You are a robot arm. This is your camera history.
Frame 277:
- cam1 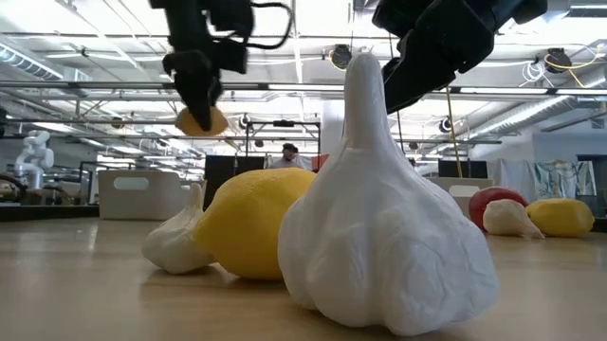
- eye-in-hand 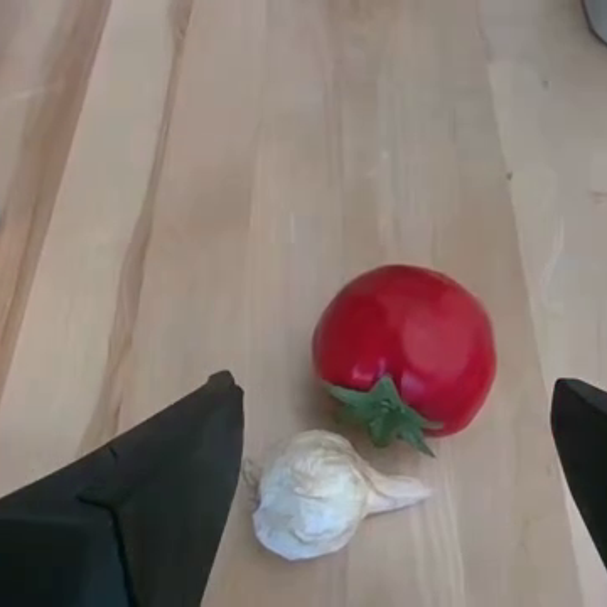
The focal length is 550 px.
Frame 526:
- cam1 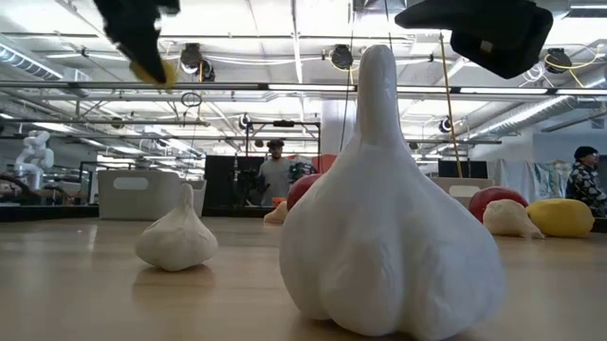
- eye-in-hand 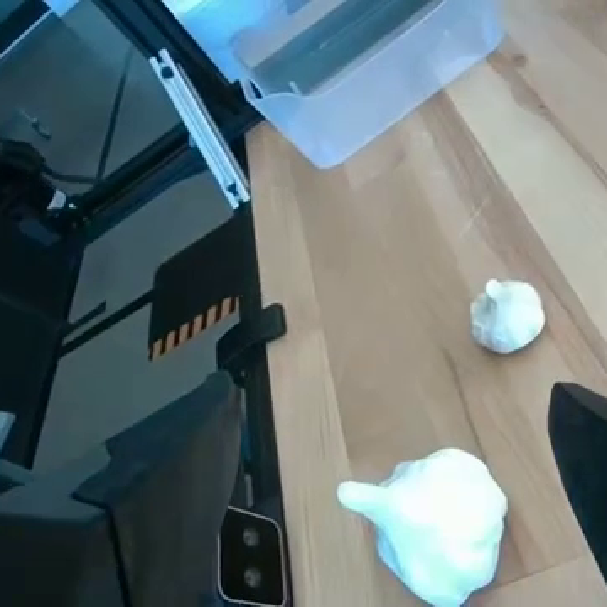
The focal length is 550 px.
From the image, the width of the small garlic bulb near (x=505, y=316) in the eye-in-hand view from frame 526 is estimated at 3.5 cm.
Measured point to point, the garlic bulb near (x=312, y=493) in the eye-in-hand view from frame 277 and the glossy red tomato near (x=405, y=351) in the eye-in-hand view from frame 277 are 5.6 cm apart.
